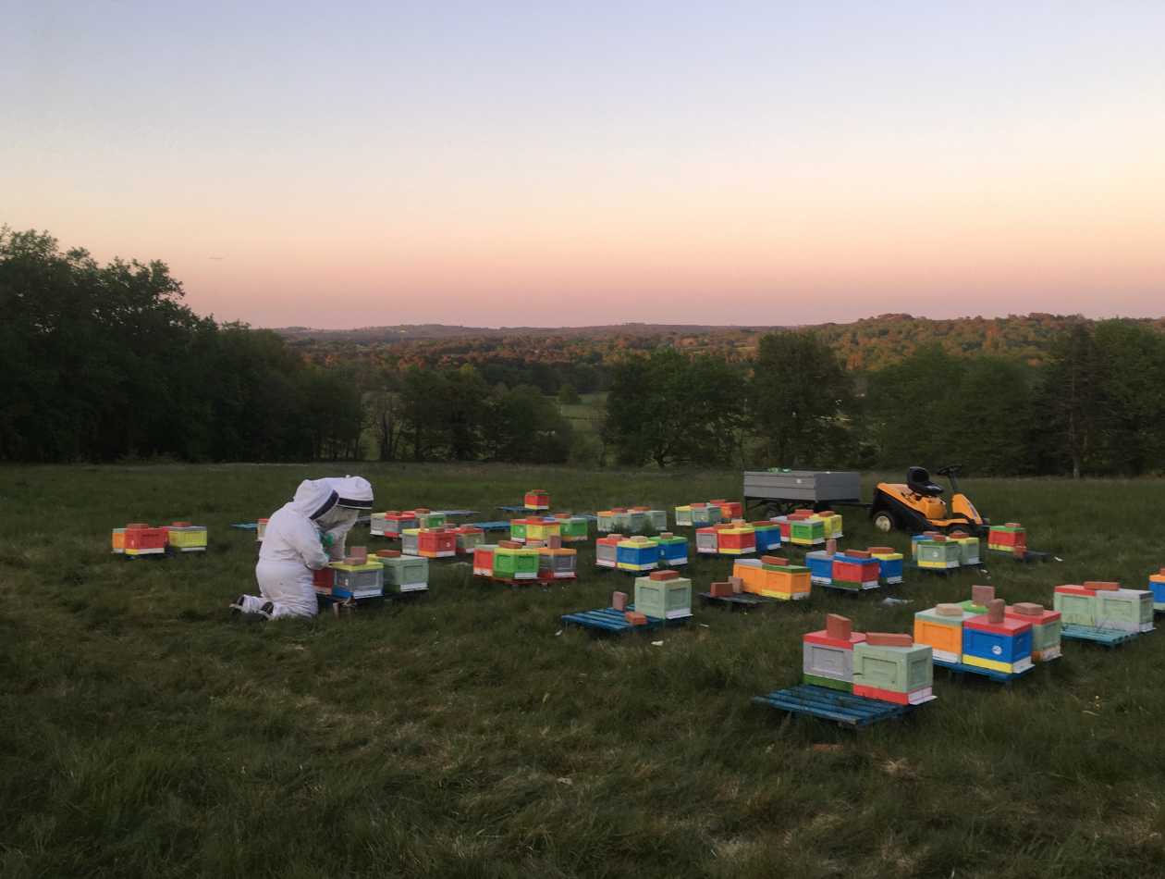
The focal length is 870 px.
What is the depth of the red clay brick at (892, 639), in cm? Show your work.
Edges: (864, 639), (913, 641)
True span ≈ 35.7 cm
Span in the image = √((913 − 864)² + (641 − 639)²) = 49 px
Depth = focal length × true span / span in the image = 870 × 35.7 / 49 = 633.9 cm
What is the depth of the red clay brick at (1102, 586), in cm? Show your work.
Edges: (1083, 585), (1120, 586)
True span ≈ 36.9 cm
Span in the image = √((1120 − 1083)² + (586 − 585)²) = 37 px
Depth = focal length × true span / span in the image = 870 × 36.9 / 37 = 867.6 cm
